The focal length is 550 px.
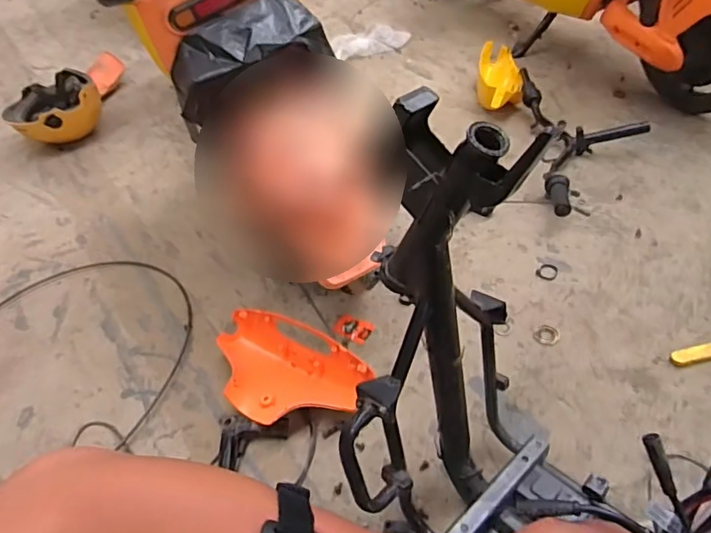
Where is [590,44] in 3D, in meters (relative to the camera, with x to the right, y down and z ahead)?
(0.786, -0.743, 1.845)

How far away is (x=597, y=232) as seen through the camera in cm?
122.7

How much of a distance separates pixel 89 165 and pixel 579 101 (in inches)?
55.77

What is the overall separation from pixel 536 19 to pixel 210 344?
69.37 inches

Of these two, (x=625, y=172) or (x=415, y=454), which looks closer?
(x=415, y=454)

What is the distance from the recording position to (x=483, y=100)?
156.4 centimetres

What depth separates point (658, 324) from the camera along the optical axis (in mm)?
1045

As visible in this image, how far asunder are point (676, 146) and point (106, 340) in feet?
4.743

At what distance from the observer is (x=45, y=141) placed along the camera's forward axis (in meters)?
1.544

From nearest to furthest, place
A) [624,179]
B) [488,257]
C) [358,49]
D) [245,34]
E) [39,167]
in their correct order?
[245,34]
[488,257]
[624,179]
[39,167]
[358,49]

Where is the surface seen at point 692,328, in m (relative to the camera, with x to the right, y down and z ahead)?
(0.634, 0.116, 1.037)

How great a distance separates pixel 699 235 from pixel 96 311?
4.232 ft

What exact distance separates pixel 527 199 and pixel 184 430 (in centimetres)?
90.2

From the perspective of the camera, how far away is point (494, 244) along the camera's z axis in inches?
48.16

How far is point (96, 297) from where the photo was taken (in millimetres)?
1164

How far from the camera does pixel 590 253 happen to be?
1182 mm

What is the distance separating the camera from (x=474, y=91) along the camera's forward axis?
1.686 meters

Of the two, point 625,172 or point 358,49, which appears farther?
point 358,49

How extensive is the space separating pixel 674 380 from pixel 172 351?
90.7 centimetres

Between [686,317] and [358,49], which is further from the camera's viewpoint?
[358,49]

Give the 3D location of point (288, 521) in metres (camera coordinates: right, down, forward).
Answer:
(-0.036, 0.138, 0.298)

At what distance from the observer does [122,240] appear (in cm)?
129.0

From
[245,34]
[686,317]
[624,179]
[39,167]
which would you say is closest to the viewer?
[245,34]
